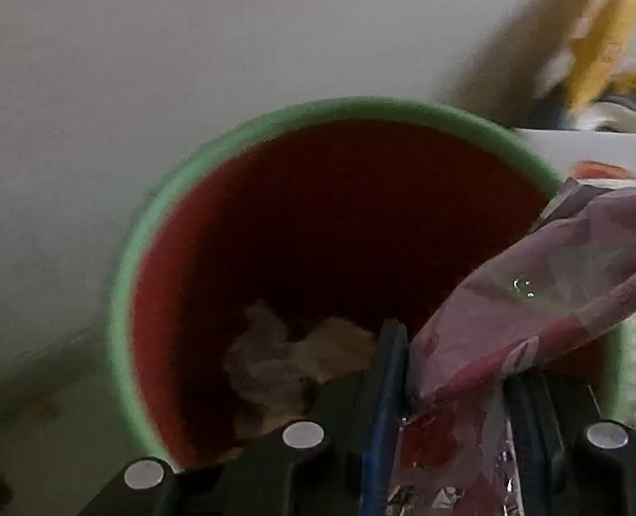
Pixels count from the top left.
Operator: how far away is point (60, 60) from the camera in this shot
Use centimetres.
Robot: about 30.8 centimetres
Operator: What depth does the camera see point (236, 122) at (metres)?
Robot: about 0.468 metres
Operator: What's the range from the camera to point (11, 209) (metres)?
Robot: about 0.381 metres
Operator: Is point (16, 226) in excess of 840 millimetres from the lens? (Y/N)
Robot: N
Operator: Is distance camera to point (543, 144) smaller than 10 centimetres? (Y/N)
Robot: N
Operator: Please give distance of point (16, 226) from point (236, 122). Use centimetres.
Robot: about 22.3 centimetres
